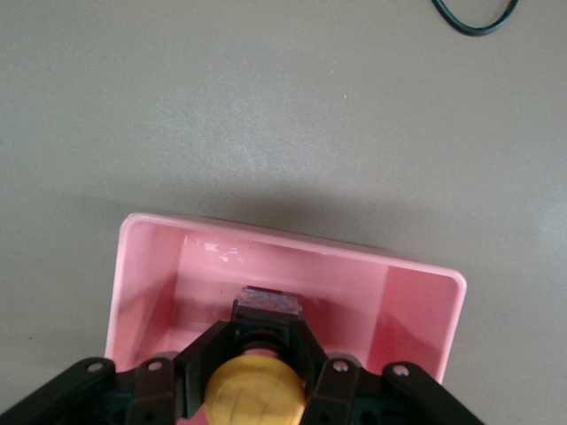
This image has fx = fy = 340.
[INFO] pixel (71, 214) distance from the yellow button at (256, 385) (mm): 153
[INFO] pixel (401, 374) depth value (mm): 106
[INFO] est. distance pixel (401, 374) to pixel (344, 322) (mm): 110
[INFO] the yellow button at (256, 385)/pixel (344, 322) closer to camera: yellow button at (256, 385)
[INFO] pixel (21, 214) camera depth (mm): 203
